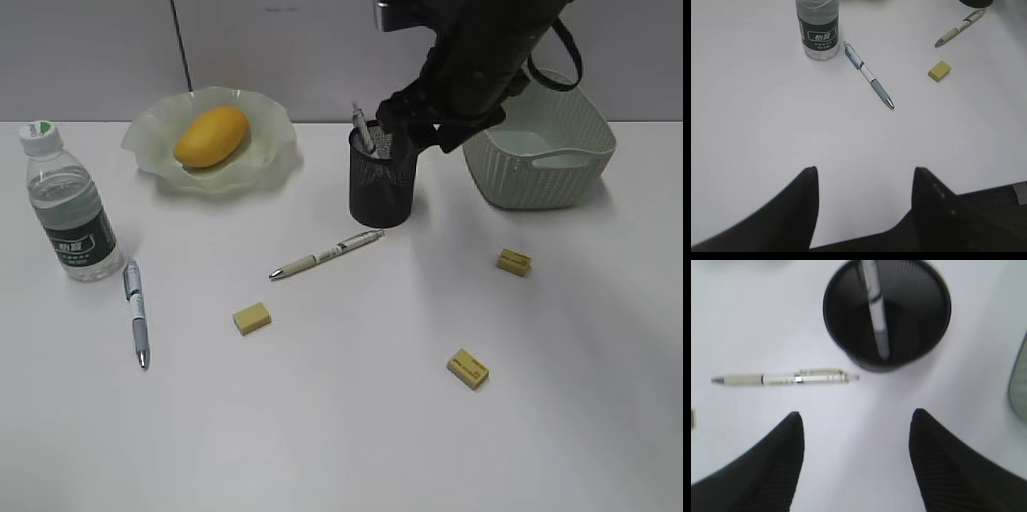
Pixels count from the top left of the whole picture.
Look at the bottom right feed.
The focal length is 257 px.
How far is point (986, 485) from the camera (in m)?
0.07
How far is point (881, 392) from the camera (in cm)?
25.5
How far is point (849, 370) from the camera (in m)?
0.26
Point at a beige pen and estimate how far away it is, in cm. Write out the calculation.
Pixel: (785, 379)
Endpoints: (711, 380), (857, 375)
Size in the image = √((857 − 711)² + (380 − 375)²) = 146 px
True size ≈ 14.7 cm
Depth = focal length × true size / size in the image = 257 × 14.7 / 146 = 25.9 cm
